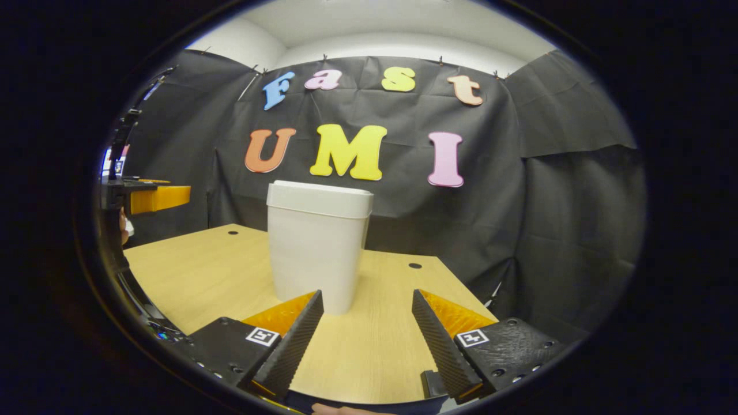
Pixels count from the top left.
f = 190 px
1. Guess how far the spot at <258, 211> is from the lens.
A: 0.224 m B: 0.440 m C: 1.693 m D: 0.863 m
D
2. Guess how far the spot at <226, 279> is from the lens.
A: 0.216 m B: 0.359 m C: 0.129 m
B
3. Guess how far the spot at <260, 200> is from the lens.
A: 1.400 m B: 0.520 m C: 0.853 m
C
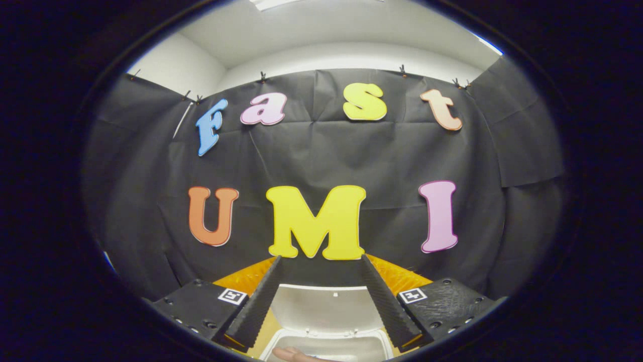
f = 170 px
4. Guess how far the spot at <265, 143> is from the lens.
A: 0.595 m B: 0.363 m
A
5. Guess how far the spot at <226, 266> is from the lens.
A: 0.515 m B: 1.071 m
A
6. Guess how far the spot at <429, 149> is from the lens.
A: 0.514 m B: 0.182 m C: 0.257 m D: 0.363 m
A
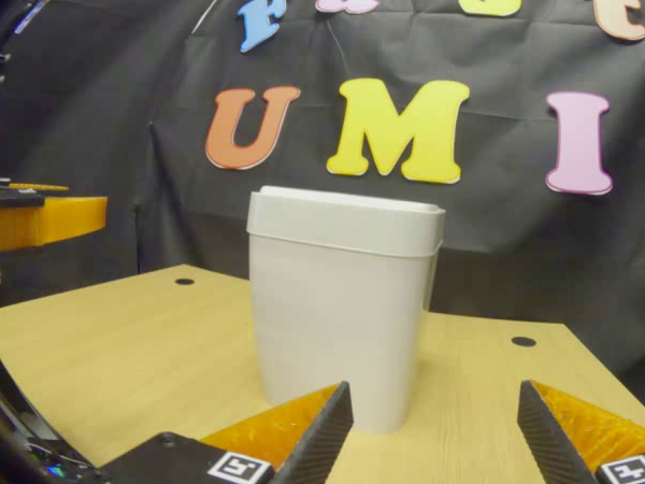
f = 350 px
7. Guess how far the spot at <334, 287> is from the lens.
A: 0.179 m B: 0.096 m C: 0.331 m
C
8. Guess how far the spot at <501, 349> is from the lens.
A: 0.274 m B: 0.580 m
B
9. Guess how far the spot at <249, 161> is from the lens.
A: 1.726 m B: 0.976 m
B
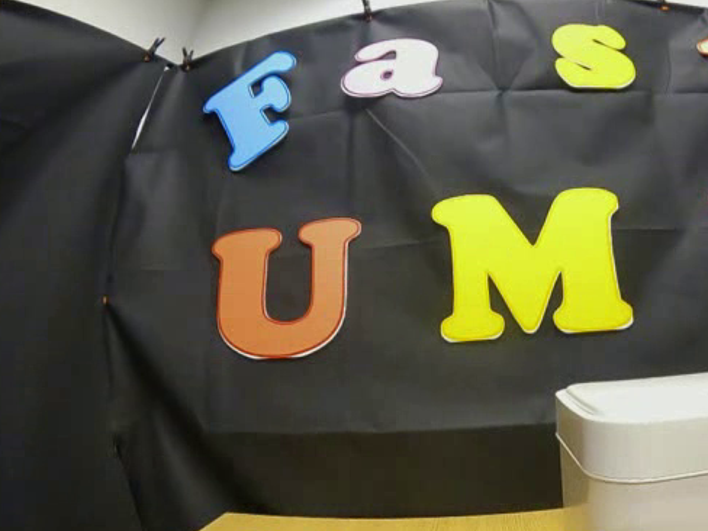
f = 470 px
10. Guess how far the spot at <160, 392> is from the lens.
A: 0.845 m B: 1.195 m C: 0.598 m D: 1.690 m
A
11. Guess how far the spot at <183, 163> is from the lens.
A: 0.494 m B: 0.241 m C: 1.014 m D: 2.079 m
C
12. Guess how far the spot at <376, 41> is from the lens.
A: 1.021 m B: 1.761 m
A
